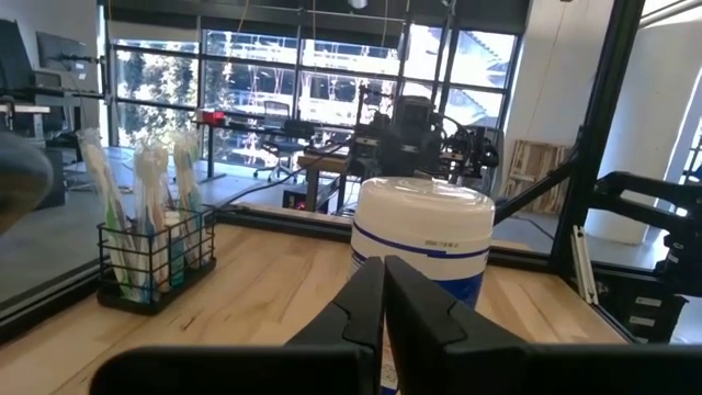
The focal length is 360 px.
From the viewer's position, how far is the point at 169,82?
466.2cm

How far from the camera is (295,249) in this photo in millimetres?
679

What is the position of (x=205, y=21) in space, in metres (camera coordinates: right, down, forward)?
(-1.887, -2.296, 4.506)

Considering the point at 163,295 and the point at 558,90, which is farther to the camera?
the point at 558,90

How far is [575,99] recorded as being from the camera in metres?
4.268

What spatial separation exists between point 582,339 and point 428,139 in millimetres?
354

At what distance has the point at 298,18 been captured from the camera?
4.399m

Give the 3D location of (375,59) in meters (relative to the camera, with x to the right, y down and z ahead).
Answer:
(0.279, -1.752, 4.402)

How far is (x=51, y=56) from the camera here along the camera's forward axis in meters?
3.586

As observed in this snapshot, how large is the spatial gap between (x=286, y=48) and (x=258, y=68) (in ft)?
1.466

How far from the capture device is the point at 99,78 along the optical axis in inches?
156.30

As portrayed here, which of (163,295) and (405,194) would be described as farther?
(163,295)

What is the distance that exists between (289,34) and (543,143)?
11.462 feet

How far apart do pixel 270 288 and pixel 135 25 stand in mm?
5452

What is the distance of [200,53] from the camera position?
4.565m

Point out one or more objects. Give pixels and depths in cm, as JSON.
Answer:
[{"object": "rack", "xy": [154, 261], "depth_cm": 44.1}]

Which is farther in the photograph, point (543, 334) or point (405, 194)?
point (543, 334)

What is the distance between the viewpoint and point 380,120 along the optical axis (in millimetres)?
573
